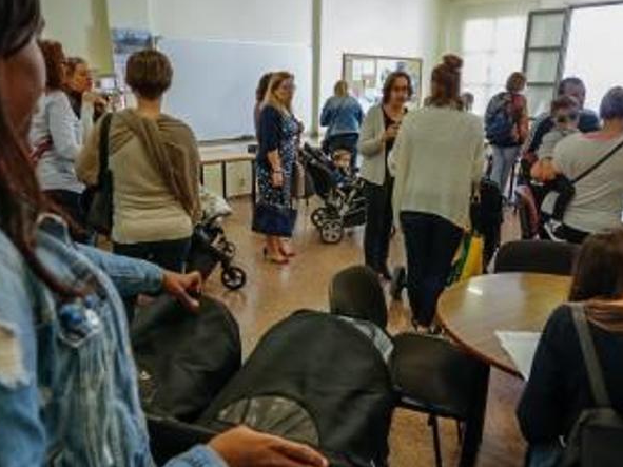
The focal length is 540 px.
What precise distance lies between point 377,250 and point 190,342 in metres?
2.60

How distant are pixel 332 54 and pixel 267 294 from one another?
183 inches

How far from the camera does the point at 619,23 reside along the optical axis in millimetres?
7276

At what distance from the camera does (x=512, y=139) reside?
19.0 ft

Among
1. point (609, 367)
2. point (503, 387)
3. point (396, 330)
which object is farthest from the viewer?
point (396, 330)

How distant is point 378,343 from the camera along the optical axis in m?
1.44

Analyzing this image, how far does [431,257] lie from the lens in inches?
111

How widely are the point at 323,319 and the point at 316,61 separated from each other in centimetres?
645

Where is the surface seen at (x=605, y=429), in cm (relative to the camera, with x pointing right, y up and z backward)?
(57, -38, -103)

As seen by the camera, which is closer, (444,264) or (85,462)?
(85,462)

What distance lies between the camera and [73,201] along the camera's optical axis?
285cm

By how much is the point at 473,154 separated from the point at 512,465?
1.39m

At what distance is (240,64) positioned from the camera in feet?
21.4

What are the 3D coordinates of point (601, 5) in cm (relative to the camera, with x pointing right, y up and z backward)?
(399, 313, -735)

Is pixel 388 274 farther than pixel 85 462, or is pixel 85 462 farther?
pixel 388 274

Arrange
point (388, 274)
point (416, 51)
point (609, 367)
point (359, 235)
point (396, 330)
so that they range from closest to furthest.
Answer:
point (609, 367) → point (396, 330) → point (388, 274) → point (359, 235) → point (416, 51)

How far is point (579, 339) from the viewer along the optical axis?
3.88 ft

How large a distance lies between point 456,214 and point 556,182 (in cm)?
56

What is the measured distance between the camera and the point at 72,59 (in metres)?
3.57

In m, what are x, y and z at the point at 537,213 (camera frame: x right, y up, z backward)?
(1.38, 0.12, -3.26)

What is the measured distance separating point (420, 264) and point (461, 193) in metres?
0.45

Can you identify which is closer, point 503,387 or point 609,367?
point 609,367

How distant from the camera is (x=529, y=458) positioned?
1.38m
